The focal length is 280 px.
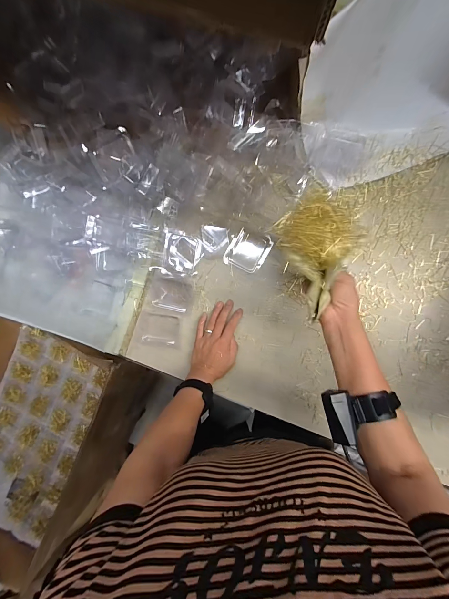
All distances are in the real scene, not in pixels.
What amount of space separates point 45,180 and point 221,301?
407mm

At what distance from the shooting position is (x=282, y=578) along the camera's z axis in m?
0.194

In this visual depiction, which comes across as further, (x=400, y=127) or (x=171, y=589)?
(x=400, y=127)

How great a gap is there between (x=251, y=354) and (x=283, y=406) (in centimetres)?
12.6

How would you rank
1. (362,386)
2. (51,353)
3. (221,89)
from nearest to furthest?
1. (362,386)
2. (221,89)
3. (51,353)

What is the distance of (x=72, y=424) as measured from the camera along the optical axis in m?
0.717

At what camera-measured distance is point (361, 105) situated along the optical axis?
1.650 feet

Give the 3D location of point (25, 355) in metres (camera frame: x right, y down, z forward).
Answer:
(-0.518, 0.144, 0.725)

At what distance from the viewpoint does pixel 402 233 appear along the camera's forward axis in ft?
1.792

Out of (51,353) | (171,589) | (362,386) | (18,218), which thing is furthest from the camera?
(51,353)

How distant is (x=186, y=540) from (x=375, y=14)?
65.4 cm

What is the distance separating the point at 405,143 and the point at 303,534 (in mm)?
643

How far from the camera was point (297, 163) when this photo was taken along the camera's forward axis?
53.9 centimetres

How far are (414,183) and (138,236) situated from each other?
554 mm

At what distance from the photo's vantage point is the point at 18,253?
0.604 m

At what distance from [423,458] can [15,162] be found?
0.827 metres

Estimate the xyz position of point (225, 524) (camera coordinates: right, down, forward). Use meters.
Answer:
(0.001, 0.189, 0.234)

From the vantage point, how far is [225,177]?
1.783ft

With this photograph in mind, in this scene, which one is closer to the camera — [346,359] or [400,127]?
[346,359]

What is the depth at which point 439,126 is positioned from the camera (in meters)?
0.520

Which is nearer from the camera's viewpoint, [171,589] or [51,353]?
[171,589]

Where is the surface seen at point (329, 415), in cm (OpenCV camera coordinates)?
(14.2, 15.7, 38.0)

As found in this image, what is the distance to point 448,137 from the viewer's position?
526 millimetres
